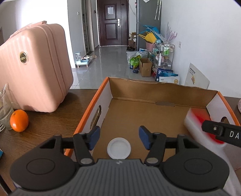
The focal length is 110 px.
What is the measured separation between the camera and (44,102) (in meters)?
0.245

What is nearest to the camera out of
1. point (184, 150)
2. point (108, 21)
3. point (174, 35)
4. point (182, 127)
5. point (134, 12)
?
point (184, 150)

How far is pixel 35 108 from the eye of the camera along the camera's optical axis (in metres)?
0.261

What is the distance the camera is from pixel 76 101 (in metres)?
0.326

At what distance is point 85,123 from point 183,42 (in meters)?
1.594

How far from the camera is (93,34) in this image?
3.235 metres

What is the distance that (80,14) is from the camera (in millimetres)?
2235

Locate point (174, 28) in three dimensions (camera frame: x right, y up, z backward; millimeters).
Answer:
(895, 1185, -1408)

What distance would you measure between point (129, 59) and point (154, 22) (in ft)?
3.751

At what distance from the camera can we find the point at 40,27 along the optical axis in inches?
6.46

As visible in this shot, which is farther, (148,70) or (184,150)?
(148,70)

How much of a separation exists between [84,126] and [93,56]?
10.354 feet

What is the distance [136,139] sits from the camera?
0.747 feet

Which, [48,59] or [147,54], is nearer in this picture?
[48,59]

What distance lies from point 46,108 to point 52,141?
23.0 cm

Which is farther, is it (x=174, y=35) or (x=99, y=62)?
(x=99, y=62)

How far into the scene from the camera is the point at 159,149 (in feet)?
0.238

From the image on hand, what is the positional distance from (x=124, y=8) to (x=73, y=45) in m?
2.615

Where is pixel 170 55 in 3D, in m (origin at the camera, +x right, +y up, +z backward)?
(0.863, 0.769, -1.680)

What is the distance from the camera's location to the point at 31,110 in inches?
10.71

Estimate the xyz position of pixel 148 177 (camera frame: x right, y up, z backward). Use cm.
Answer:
(1.4, -3.8, -4.5)

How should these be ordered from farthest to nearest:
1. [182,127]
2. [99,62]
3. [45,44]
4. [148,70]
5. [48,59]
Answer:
[99,62]
[148,70]
[182,127]
[48,59]
[45,44]

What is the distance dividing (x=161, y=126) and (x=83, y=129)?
0.176 metres
